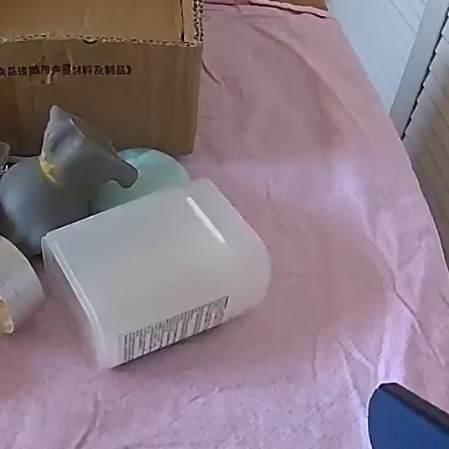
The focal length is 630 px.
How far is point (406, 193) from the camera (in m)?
0.36
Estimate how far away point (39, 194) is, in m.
0.28
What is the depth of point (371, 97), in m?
0.43
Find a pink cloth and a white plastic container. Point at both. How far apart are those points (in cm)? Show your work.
Pink cloth: at (230, 438), depth ≈ 24.8 cm
White plastic container: at (151, 271), depth ≈ 25.6 cm
Gap in the image plane ≈ 7.6 cm
Depth gap = 25.6 - 24.8 = 0.8 cm
Total distance = √(gap in the image plane² + depth gap²) = √(7.6² + 0.8²) = 7.6 cm
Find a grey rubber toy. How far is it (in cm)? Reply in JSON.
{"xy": [44, 192], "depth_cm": 28.4}
